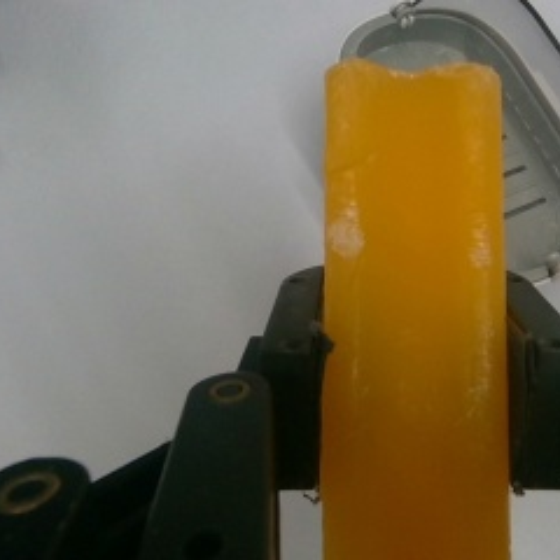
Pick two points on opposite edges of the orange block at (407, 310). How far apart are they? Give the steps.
Real span: about 3.1 cm
Edges: (323, 310), (505, 310)
Apparent span = 505 - 323 = 182 px
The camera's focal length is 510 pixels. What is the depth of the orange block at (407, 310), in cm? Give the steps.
Depth = focal length * real span / apparent span = 510 * 3.1 / 182 = 8.7 cm
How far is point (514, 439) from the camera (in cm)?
8.1
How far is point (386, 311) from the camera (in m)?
0.084
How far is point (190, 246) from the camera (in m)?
0.235
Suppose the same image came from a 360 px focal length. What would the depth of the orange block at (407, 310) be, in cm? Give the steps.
Depth = focal length * real span / apparent span = 360 * 3.1 / 182 = 6.1 cm
